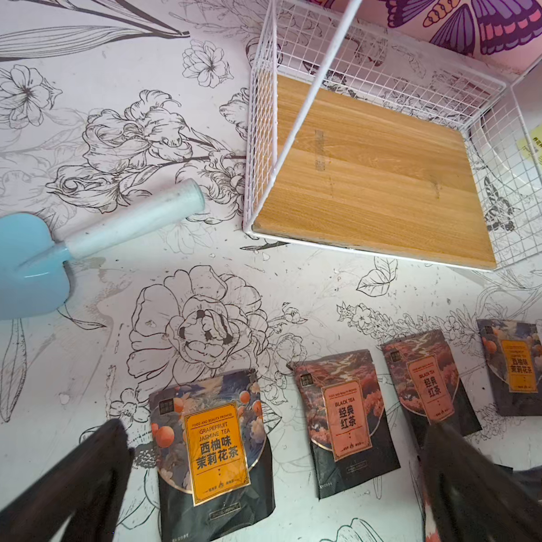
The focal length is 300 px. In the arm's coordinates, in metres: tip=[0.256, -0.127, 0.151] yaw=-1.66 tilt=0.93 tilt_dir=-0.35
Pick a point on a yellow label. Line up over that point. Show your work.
Yellow label: at (217, 456)
Spot straight below the gripper: (215, 423)
Offset right in the picture ≈ 0.004 m
Offset up in the picture ≈ -0.018 m
Picture right, in the arm's axes = (cos(yaw), sin(yaw)) = (cos(-1.66), sin(-1.66)) = (-0.089, -0.996)
Picture up, in the arm's axes = (-sin(yaw), cos(yaw)) = (0.996, -0.089)
Move = offset right × picture right + offset up × picture up = 0.004 × (-0.089, -0.996) + (-0.018) × (0.996, -0.089) = (-0.018, -0.002) m
Target = tip + move = (0.256, -0.127) + (-0.018, -0.002) = (0.238, -0.129) m
Distance to move = √((-0.018)² + (-0.002)²) = 0.018 m
Lined up already (within 0.02 m)? 0.018 < 0.02, so yes
